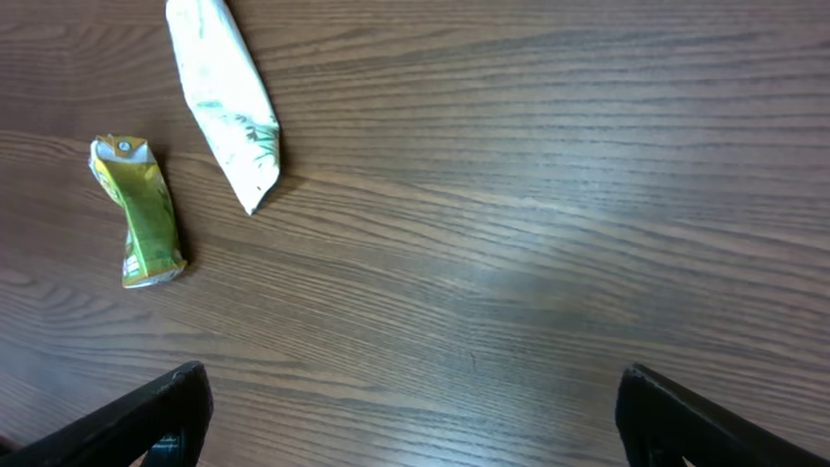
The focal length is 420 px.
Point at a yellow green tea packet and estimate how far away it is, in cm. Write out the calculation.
Pixel: (122, 161)
Edge pixels: (117, 136), (158, 282)
Apparent size = √((158 − 117)² + (282 − 136)²) = 152 px
Actual size ≈ 13.4 cm
Depth = focal length × actual size / apparent size = 420 × 13.4 / 152 = 37.0 cm
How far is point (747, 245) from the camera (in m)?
0.256
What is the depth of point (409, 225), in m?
0.329
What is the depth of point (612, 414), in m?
0.281
